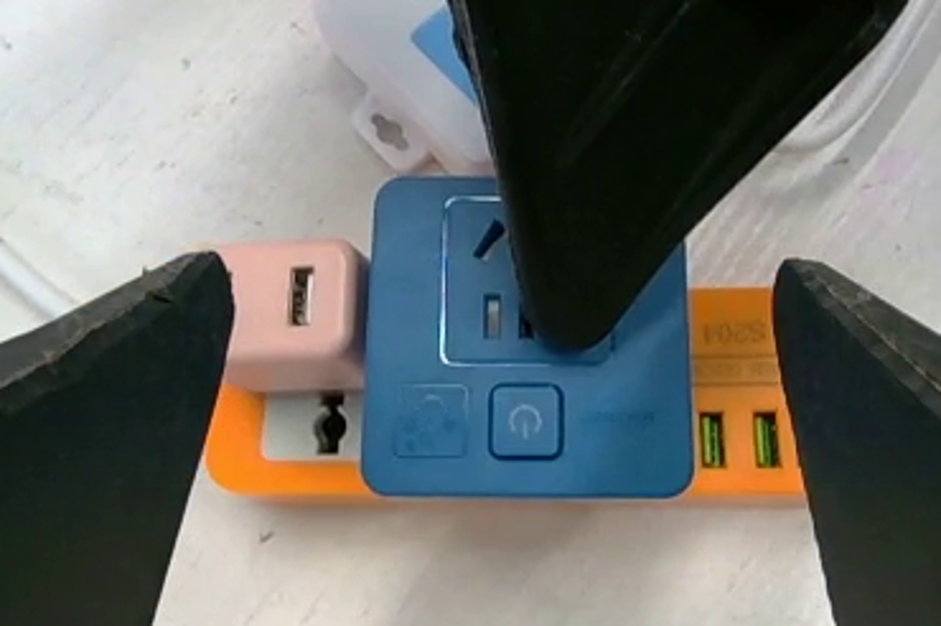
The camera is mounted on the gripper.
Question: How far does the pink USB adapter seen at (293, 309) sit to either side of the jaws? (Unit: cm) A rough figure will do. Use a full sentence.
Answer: The horizontal offset in the image from the tool tip to the pink USB adapter seen at (293, 309) is 4 cm to the left.

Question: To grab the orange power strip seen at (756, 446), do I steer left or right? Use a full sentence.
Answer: Compared with the jaws, the orange power strip seen at (756, 446) is off to the right.

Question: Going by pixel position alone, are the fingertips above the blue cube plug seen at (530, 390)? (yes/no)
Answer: Yes.

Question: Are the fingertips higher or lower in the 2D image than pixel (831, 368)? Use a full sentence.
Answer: The fingertips are higher in the 2D image.

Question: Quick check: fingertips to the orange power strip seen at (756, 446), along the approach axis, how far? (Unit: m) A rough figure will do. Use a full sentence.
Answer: Looking down the gripper's axis, the fingertips are behind the orange power strip seen at (756, 446) by 0.01 m.

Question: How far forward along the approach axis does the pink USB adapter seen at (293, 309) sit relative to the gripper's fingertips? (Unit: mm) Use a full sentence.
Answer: Depth-wise, along the approach, the pink USB adapter seen at (293, 309) lies in front of the fingers by 26 mm.

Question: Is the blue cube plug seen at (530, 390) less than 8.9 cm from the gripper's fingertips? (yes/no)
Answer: Yes

